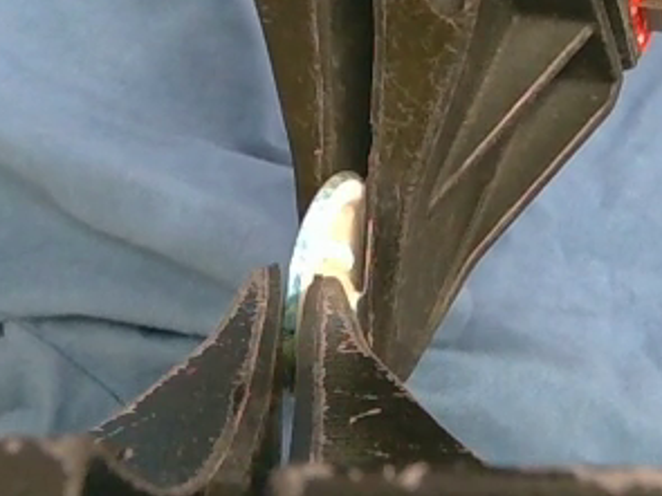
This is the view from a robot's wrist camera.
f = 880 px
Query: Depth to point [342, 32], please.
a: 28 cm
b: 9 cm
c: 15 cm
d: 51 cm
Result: c
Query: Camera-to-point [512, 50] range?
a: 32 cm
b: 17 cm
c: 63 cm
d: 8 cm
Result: b
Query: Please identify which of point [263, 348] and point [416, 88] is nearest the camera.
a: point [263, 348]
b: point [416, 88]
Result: a
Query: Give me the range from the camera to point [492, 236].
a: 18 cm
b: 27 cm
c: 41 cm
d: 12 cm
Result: a
